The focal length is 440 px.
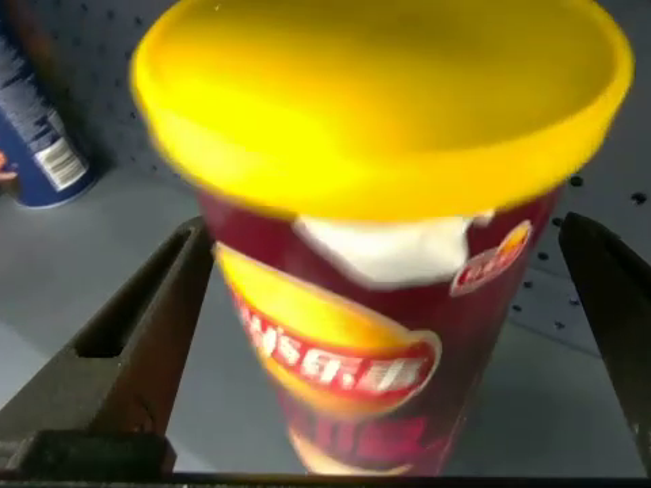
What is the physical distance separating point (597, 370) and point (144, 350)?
0.245m

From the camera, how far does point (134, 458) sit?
0.063 m

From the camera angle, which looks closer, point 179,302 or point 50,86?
point 179,302

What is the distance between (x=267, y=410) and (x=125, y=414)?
0.550ft

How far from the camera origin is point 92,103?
0.343 meters

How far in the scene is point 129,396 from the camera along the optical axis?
78 millimetres

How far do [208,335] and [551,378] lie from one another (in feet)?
0.643

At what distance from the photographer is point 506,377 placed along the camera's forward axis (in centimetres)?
23.8

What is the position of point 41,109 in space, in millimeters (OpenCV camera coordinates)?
(-195, -93, 319)

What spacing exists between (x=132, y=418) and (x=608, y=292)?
100 mm

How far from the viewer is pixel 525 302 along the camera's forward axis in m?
0.246

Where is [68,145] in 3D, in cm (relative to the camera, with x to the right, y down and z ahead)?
(-19.2, -7.4, 34.5)

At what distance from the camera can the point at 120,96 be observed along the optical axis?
1.058 feet

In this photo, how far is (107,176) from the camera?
37.9cm

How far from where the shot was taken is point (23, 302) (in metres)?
0.292

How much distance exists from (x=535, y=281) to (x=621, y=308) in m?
0.151

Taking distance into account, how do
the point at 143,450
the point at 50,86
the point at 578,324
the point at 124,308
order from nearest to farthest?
the point at 143,450, the point at 124,308, the point at 578,324, the point at 50,86

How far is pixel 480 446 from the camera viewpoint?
8.47 inches

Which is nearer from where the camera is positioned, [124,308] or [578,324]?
[124,308]

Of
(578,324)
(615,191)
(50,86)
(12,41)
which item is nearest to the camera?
(615,191)

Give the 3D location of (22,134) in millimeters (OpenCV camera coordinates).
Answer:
(-205, -74, 314)

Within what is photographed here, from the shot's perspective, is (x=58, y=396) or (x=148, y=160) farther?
(x=148, y=160)

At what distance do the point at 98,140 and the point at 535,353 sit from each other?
1.170 ft
